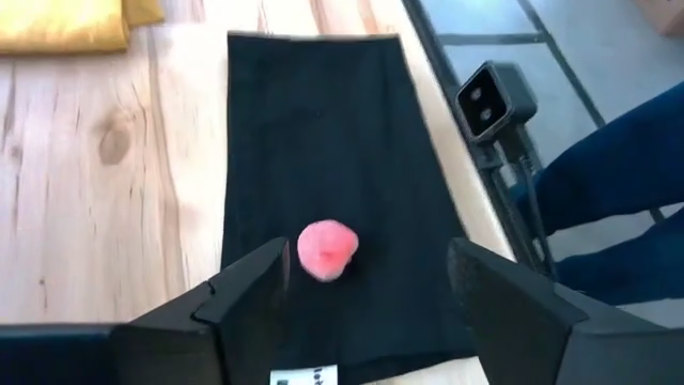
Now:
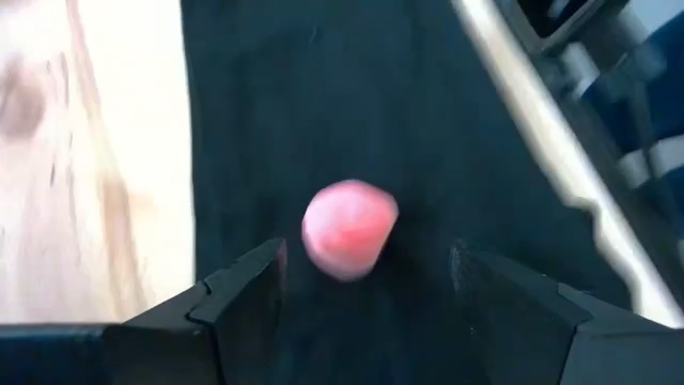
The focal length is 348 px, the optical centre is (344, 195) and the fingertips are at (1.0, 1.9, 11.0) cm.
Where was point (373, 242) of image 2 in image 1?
[342, 260]
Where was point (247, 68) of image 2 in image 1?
[269, 134]
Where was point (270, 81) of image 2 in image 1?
[284, 145]
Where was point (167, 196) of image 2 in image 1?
[206, 213]
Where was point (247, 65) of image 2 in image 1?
[269, 132]
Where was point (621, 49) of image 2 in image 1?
[522, 151]
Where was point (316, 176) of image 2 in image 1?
[308, 211]
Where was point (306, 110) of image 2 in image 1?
[305, 166]
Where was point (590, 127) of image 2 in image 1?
[504, 199]
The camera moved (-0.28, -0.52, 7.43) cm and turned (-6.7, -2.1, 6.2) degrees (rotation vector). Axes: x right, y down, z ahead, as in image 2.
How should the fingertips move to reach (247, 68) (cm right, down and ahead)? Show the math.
Same point in image 1: (269, 134)
Lens distortion: small
Without the rotation = (269, 134) rotated by (6.7, 2.1, -6.2) degrees = (272, 100)
Disparity in y = 100 − 68 = 32 px
Pixels from centre = 100 − 195 = -95 px
Depth = (focal length × move down − pixels from centre × move ahead) / disparity = (348 × (-0.52) − (-95) × 7.43) / 32 = (-180.96 − (-705.85)) / 32 = 524.89 / 32 = 16.4 cm
Right of the camera = (x − centre x) × depth / focal length = (247 − 344) × 16.4 / 348 = -4.6 cm
Down from the camera = (y − centre y) × depth / focal length = (68 − 195) × 16.4 / 348 = -6.0 cm
From the fingertips = (right, down, depth) − fingertips = (-4.6, -6.0, 16.4) − (1.0, 1.9, 11.0) = (-5.6, -7.9, 5.4) cm
Between the fingers? no
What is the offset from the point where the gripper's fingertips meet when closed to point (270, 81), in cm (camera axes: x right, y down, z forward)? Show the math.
Same point in image 1: (284, 145)
Lens distortion: small
Without the rotation = (284, 145) rotated by (6.7, 2.1, -6.2) degrees = (288, 109)
Disparity in y = 109 − 81 = 28 px
Pixels from centre = 109 − 195 = -86 px
Depth = (focal length × move down − pixels from centre × move ahead) / disparity = (348 × (-0.52) − (-86) × 7.43) / 28 = (-180.96 − (-638.98)) / 28 = 458.02 / 28 = 16.4 cm
Right of the camera = (x − centre x) × depth / focal length = (270 − 344) × 16.4 / 348 = -3.5 cm
Down from the camera = (y − centre y) × depth / focal length = (81 − 195) × 16.4 / 348 = -5.4 cm
From the fingertips = (right, down, depth) − fingertips = (-3.5, -5.4, 16.4) − (1.0, 1.9, 11.0) = (-4.5, -7.3, 5.4) cm
Between the fingers? no
